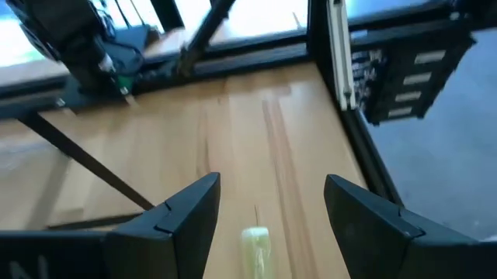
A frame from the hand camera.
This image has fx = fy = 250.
<question>To center the gripper on the wooden board at pixel (249, 126), go left or right?</question>
<answer>left</answer>
<question>Along the line the hand is pointing, how far ahead of the fingertips does the wooden board at pixel (249, 126) lie?</question>
<answer>23.5 cm</answer>
